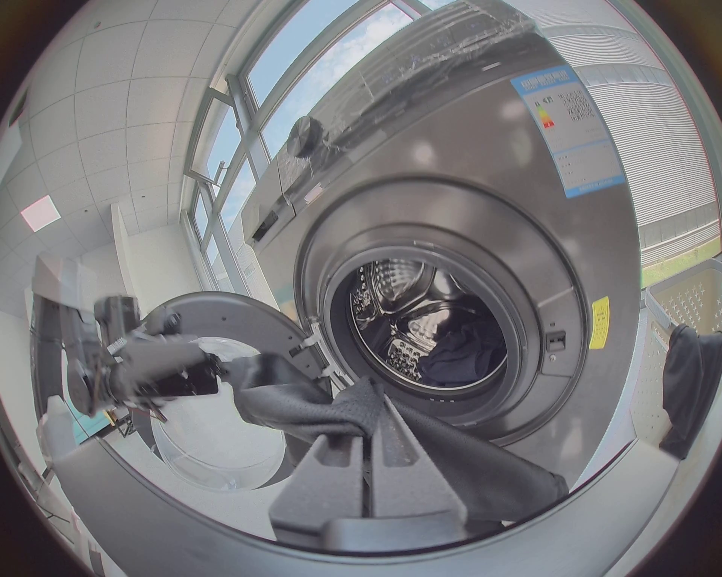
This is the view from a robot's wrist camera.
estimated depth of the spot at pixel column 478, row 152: 0.130 m
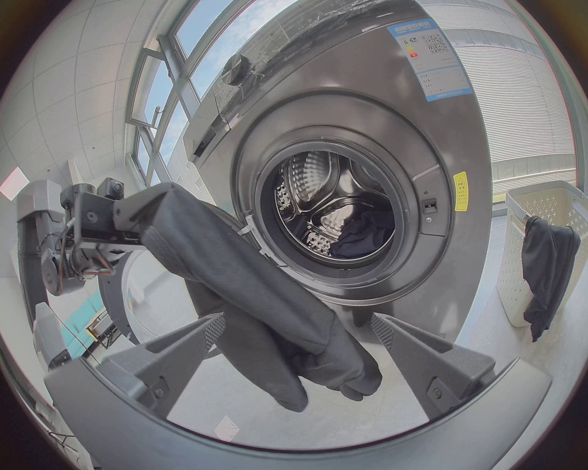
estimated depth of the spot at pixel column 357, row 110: 0.167 m
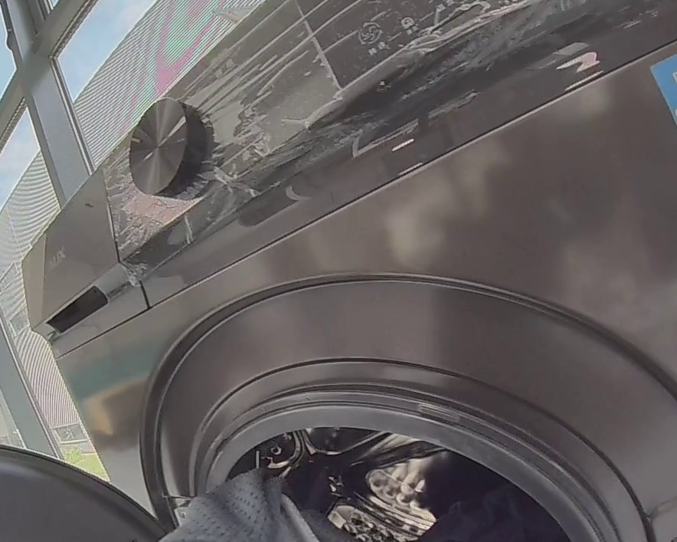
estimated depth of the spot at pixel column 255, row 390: 0.251 m
